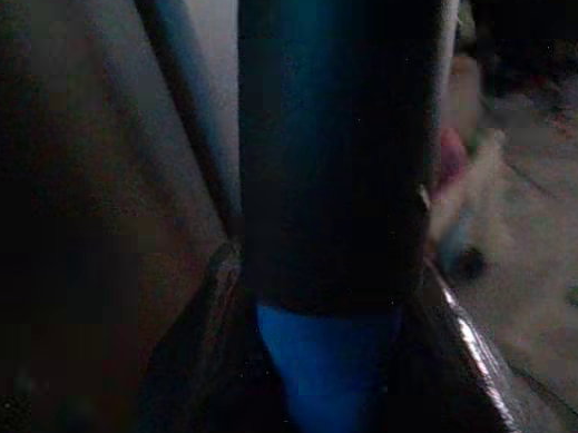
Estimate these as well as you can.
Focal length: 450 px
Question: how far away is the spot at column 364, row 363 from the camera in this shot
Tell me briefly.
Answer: The spot at column 364, row 363 lies at roughly 6.0 cm from the camera.

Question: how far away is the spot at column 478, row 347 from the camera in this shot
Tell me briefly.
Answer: The spot at column 478, row 347 lies at roughly 6.2 cm from the camera.

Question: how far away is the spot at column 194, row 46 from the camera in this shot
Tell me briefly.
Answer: The spot at column 194, row 46 lies at roughly 85.1 cm from the camera.

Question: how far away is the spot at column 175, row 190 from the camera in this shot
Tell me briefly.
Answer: The spot at column 175, row 190 lies at roughly 84.6 cm from the camera.

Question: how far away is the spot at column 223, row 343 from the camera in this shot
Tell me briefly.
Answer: The spot at column 223, row 343 lies at roughly 6.0 cm from the camera.

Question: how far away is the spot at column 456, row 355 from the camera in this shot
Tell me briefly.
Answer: The spot at column 456, row 355 lies at roughly 6.0 cm from the camera.

